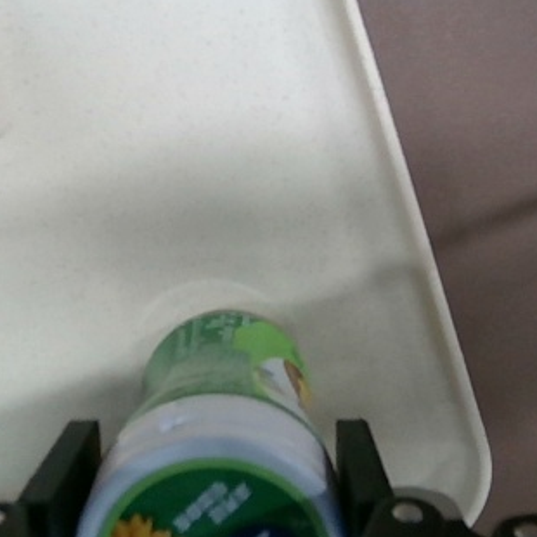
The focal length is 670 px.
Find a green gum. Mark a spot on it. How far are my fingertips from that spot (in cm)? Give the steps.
Where the fingertips would meet: at (222, 445), depth ~ 15.5 cm
Green gum: at (213, 510), depth ~ 12.7 cm
Forward = object depth - fingertip depth = 12.7 - 15.5 = -2.8 cm
Right of the fingertips ~ 0.0 cm
Down from the fingertips ~ 0.3 cm
Total distance = sqrt(forward**2 + right**2 + down**2) = sqrt((-2.8)**2 + 0.0**2 + 0.3**2) = 2.8 cm
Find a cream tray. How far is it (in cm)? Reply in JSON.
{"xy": [224, 146], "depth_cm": 19.7}
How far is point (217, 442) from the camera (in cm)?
12.7
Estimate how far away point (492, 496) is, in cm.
22.0
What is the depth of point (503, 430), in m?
0.215
